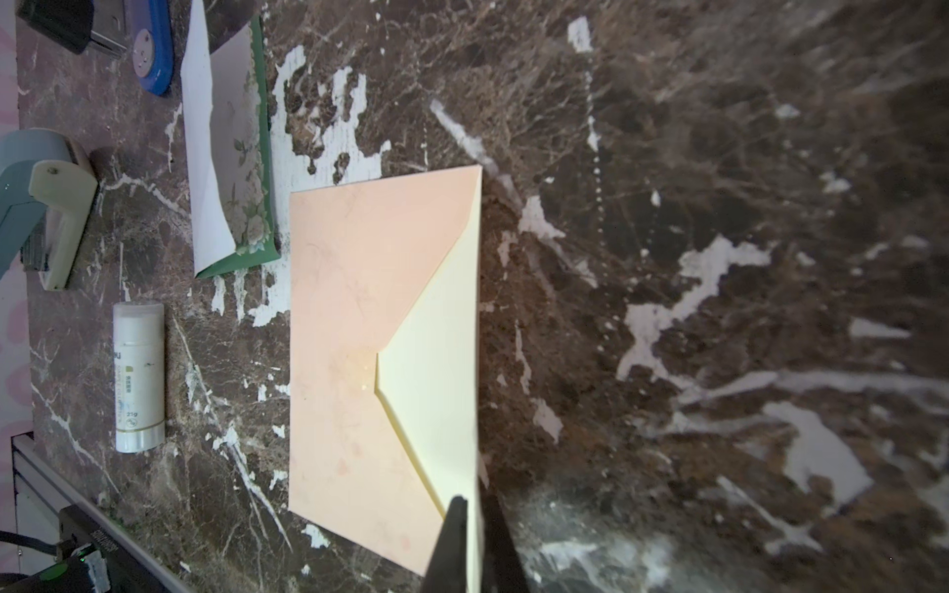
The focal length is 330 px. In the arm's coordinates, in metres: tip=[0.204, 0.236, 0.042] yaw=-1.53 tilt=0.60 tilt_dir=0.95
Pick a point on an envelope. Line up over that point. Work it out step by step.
Envelope: at (383, 239)
Spot straight below the gripper: (511, 431)
Offset right in the picture ≈ -0.061 m
Offset up in the picture ≈ 0.068 m
Picture right, in the arm's axes = (cos(yaw), sin(yaw)) = (cos(-1.53), sin(-1.53)) = (0.041, -0.999)
Picture up, in the arm's axes = (-sin(yaw), cos(yaw)) = (0.999, 0.041)
Move = offset right × picture right + offset up × picture up = -0.061 × (0.041, -0.999) + 0.068 × (0.999, 0.041) = (0.065, 0.064) m
Target = tip + move = (0.204, 0.236) + (0.065, 0.064) = (0.269, 0.300) m
Length of the move = √(0.065² + 0.064²) = 0.091 m
Lined up already (within 0.02 m)? 0.091 ≥ 0.02, so no
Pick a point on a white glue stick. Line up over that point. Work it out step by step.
White glue stick: at (136, 322)
Spot straight below the gripper: (511, 431)
Offset right in the picture ≈ -0.260 m
Offset up in the picture ≈ 0.021 m
Picture right, in the arm's axes = (cos(yaw), sin(yaw)) = (cos(-1.53), sin(-1.53)) = (0.041, -0.999)
Picture up, in the arm's axes = (-sin(yaw), cos(yaw)) = (0.999, 0.041)
Move = offset right × picture right + offset up × picture up = -0.260 × (0.041, -0.999) + 0.021 × (0.999, 0.041) = (0.010, 0.261) m
Target = tip + move = (0.204, 0.236) + (0.010, 0.261) = (0.214, 0.497) m
Length of the move = √(0.010² + 0.261²) = 0.261 m
Lined up already (within 0.02 m)? 0.261 ≥ 0.02, so no
